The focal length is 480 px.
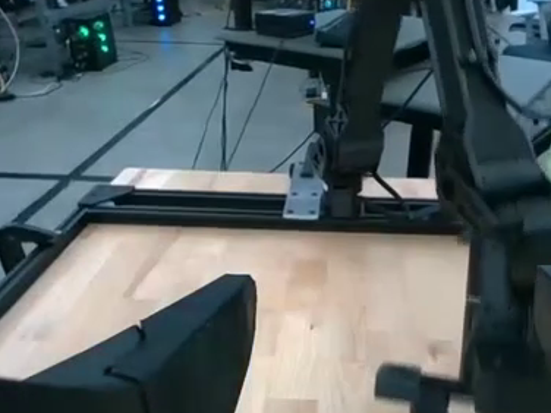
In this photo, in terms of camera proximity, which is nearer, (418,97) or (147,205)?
(147,205)

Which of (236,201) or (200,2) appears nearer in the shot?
(236,201)

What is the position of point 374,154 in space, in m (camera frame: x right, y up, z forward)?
(0.134, 0.070, 0.630)

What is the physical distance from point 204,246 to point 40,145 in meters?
2.903

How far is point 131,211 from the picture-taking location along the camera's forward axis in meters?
0.709

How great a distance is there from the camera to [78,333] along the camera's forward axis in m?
0.526

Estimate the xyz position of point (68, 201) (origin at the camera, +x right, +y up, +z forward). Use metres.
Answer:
(-1.023, 0.027, 2.558)

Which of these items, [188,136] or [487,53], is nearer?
[487,53]

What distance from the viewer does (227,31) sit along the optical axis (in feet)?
4.125

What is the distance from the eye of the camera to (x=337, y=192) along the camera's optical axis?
2.220 ft

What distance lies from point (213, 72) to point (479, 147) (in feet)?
14.664

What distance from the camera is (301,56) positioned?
1107 mm

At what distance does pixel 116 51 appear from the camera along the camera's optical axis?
5147 mm

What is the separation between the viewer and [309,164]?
0.741 meters

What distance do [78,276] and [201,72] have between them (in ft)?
13.758

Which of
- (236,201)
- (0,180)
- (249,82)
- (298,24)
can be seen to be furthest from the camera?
(249,82)

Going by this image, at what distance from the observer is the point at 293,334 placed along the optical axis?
503 mm

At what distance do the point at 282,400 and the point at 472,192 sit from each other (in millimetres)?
253

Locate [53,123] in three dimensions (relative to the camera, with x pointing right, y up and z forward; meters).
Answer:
(-1.507, 0.573, 3.518)

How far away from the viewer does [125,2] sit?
18.007 ft

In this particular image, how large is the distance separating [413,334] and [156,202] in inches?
16.83

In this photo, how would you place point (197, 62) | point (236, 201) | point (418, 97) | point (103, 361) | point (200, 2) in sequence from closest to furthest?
point (103, 361)
point (236, 201)
point (418, 97)
point (197, 62)
point (200, 2)

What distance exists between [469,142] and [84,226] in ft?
1.822
